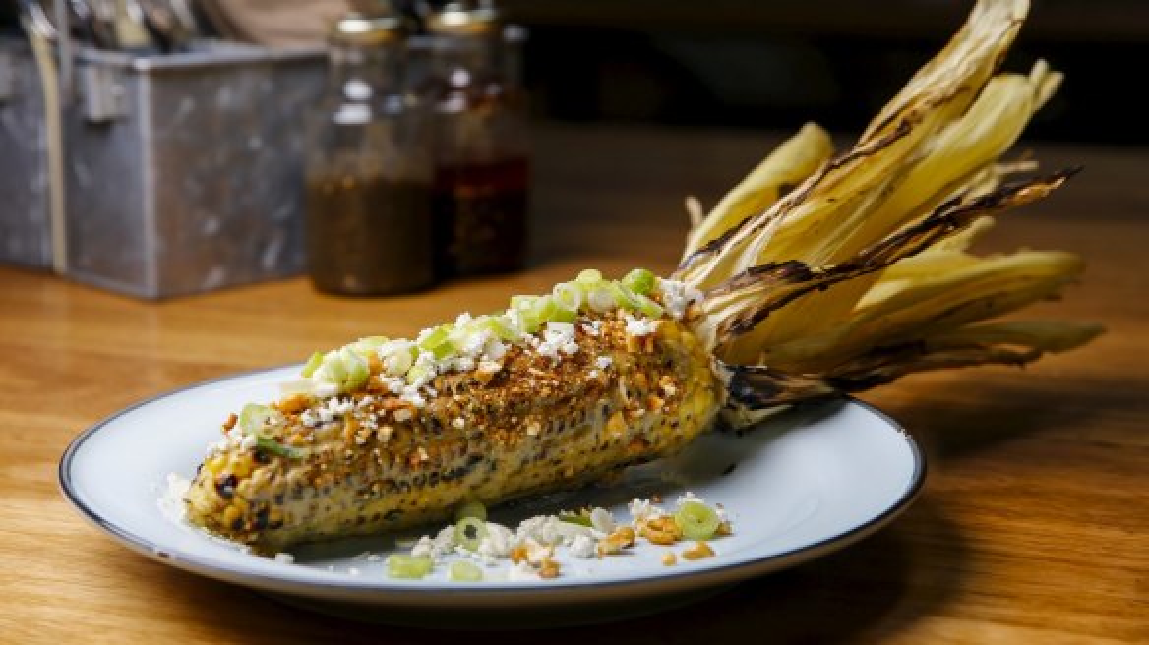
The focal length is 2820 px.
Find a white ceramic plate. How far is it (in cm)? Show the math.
Position in the image: (738, 472)
Endpoints: (77, 508), (909, 502)
Apparent size = √((909 - 77)² + (508 - 502)²) = 832 px
Physical size ≈ 27.3 cm
Distance = focal length · physical size / apparent size = 2820 · 27.3 / 832 = 92.5 cm
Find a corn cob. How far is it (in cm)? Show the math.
Position in the image: (459, 431)
Endpoints: (187, 502), (707, 368)
Apparent size = √((707 - 187)² + (502 - 368)²) = 537 px
Physical size ≈ 17.5 cm
Distance = focal length · physical size / apparent size = 2820 · 17.5 / 537 = 91.9 cm
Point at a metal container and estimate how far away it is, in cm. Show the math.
Position in the image: (187, 168)
Endpoints: (73, 278), (321, 50)
Apparent size = √((321 - 73)² + (278 - 50)²) = 337 px
Physical size ≈ 15.8 cm
Distance = focal length · physical size / apparent size = 2820 · 15.8 / 337 = 132.2 cm
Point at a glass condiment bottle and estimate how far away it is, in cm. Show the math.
Position in the image: (368, 168)
Endpoints: (364, 14), (370, 293)
Apparent size = √((370 - 364)² + (293 - 14)²) = 279 px
Physical size ≈ 13.0 cm
Distance = focal length · physical size / apparent size = 2820 · 13.0 / 279 = 131.4 cm
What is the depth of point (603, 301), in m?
0.967
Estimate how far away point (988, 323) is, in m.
1.137
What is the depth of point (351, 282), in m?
1.313
